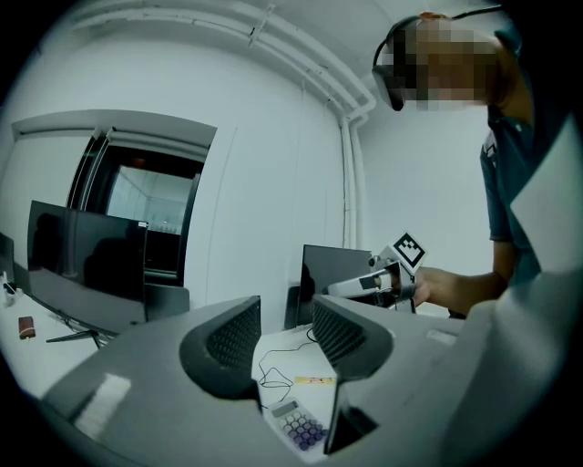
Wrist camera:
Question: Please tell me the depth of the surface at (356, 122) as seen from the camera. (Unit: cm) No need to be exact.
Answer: 133 centimeters.

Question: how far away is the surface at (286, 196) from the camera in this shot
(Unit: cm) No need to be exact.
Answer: 82 centimeters.

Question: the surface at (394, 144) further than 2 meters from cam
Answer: No.

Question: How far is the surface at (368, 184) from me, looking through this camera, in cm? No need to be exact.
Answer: 125 centimeters.

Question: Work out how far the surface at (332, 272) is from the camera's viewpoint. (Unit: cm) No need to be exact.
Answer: 66 centimeters.

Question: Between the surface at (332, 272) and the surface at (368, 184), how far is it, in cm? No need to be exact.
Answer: 107 centimeters.

